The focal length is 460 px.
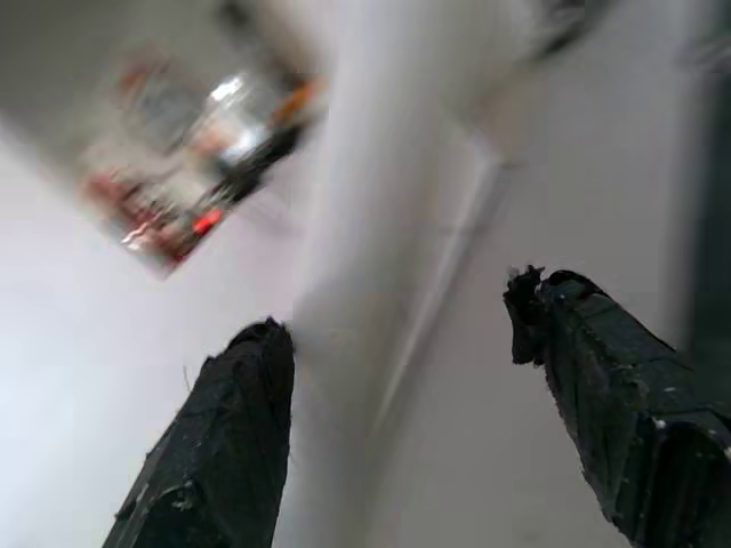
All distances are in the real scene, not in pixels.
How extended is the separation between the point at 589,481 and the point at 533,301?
35 mm

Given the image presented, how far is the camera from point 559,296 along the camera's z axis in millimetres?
89

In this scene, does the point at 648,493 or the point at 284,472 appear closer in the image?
the point at 648,493

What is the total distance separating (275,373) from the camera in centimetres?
8.8

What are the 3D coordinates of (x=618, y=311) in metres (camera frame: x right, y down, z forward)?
(0.044, 0.007, 0.081)

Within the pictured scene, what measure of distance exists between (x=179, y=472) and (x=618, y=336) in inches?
2.63

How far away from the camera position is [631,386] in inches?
2.61

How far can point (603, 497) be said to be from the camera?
74mm

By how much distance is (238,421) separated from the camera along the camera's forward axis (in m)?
0.07

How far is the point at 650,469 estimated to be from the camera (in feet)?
0.21

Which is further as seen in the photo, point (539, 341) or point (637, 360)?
point (539, 341)

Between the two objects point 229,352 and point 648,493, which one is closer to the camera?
point 648,493

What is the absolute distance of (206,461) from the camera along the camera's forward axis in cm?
6.2

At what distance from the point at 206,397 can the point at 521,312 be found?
67 millimetres

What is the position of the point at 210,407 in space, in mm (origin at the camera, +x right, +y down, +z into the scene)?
(-23, 21, 71)

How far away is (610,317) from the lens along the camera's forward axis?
7.8cm
